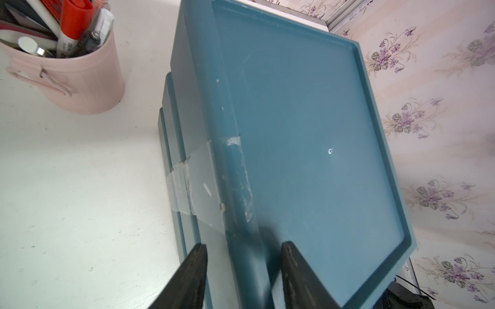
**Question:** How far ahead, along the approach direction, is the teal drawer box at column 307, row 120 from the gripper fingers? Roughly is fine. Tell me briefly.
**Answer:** About 7cm, forward only.

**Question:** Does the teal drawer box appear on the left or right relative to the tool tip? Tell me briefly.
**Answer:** Right.

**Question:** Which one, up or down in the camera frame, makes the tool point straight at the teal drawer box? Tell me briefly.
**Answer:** Up, in its own frame.

